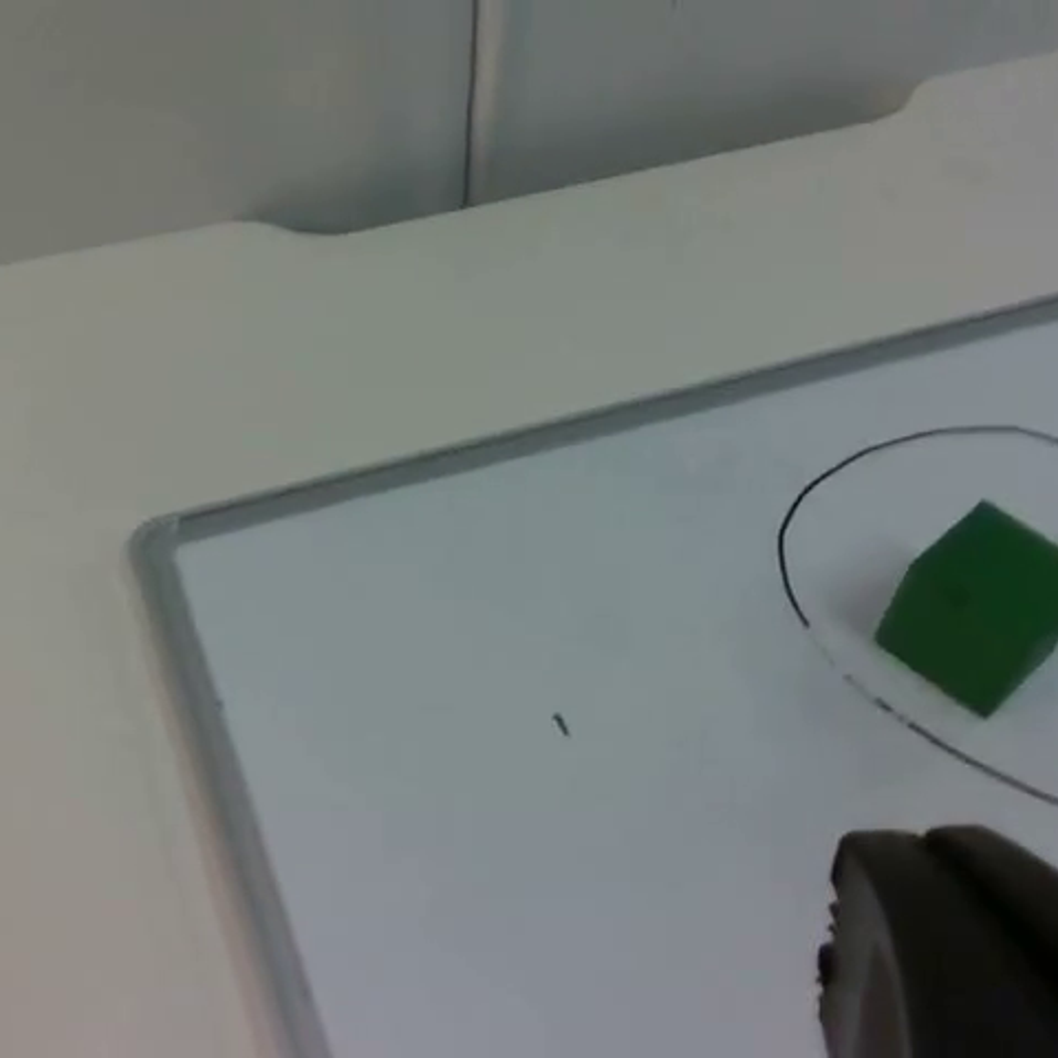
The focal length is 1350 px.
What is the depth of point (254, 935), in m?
0.455
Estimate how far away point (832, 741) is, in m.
0.504
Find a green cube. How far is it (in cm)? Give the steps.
Position in the image: (979, 607)
Endpoints: (930, 681), (1034, 531)
Apparent span = sqrt((1034 - 930)**2 + (681 - 531)**2) = 183 px
Actual span ~ 6.7 cm
Depth = focal length * actual span / apparent span = 1350 * 6.7 / 183 = 49.4 cm
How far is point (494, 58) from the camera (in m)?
0.717
